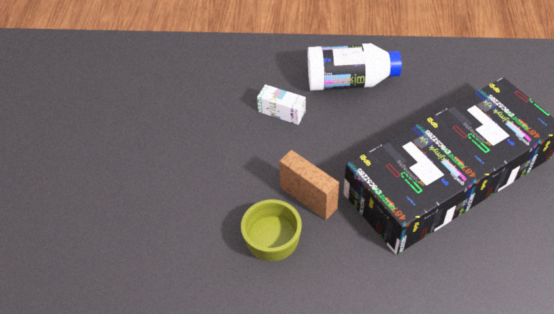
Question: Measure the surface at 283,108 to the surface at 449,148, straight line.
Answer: 19.5 centimetres

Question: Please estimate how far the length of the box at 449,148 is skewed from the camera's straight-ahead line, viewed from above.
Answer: 60°

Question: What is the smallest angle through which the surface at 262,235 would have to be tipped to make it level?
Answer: 0°

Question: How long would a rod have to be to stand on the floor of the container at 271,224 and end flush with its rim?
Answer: 2.2 centimetres

